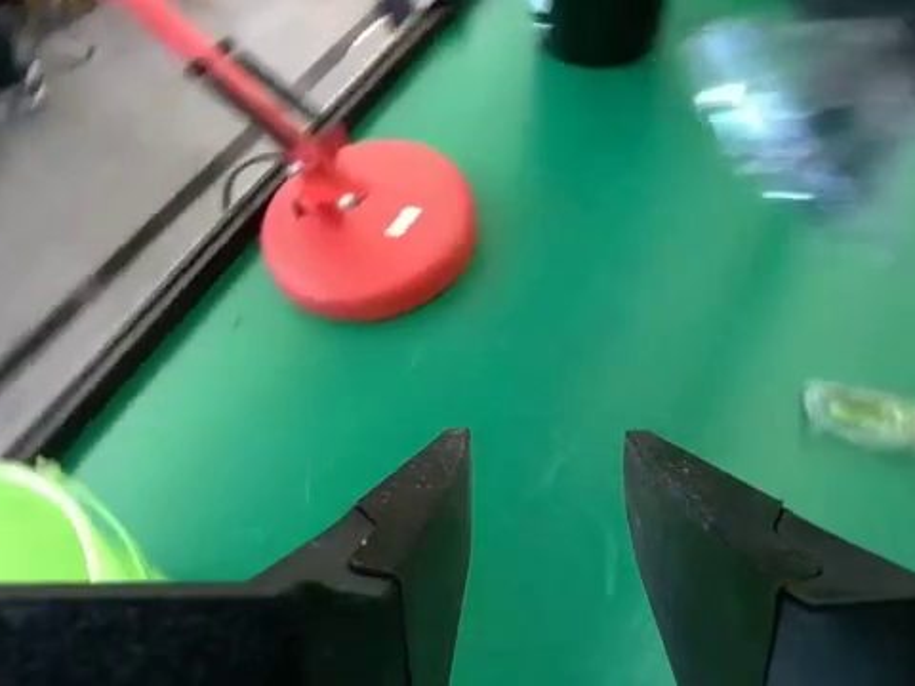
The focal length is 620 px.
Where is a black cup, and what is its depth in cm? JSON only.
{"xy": [599, 29], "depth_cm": 49.2}
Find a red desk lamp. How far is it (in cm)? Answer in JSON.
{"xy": [366, 235], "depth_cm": 40.6}
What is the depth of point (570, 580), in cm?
31.0
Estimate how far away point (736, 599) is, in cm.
6.7
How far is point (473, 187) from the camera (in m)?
0.459
